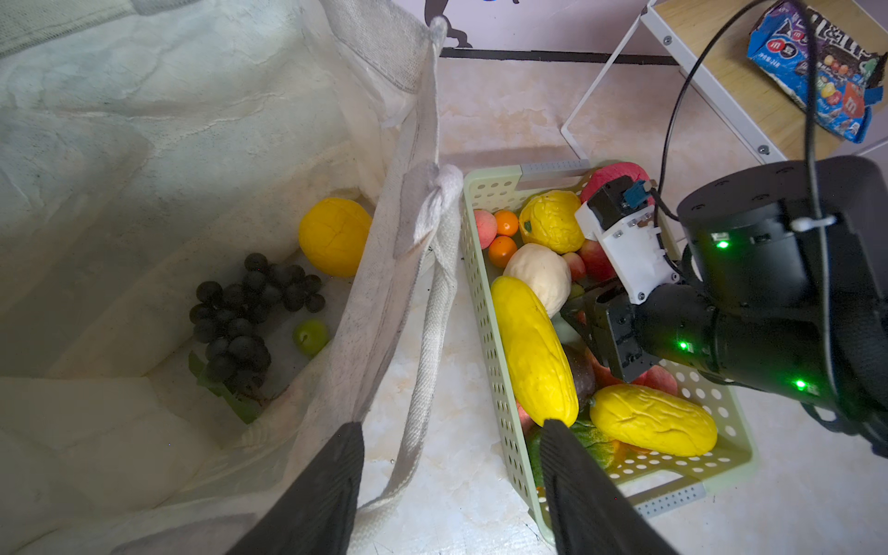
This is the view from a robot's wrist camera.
Query: Would a rule saying the gripper must be to the left of the long yellow fruit at <541, 376>, in the camera's view, be satisfied?
Result: yes
Query: If this image had been mistakenly mirrored left-to-right, on which side of the long yellow fruit at <541, 376> would the dark purple fruit at <316, 301> appear, left or right?
Result: right
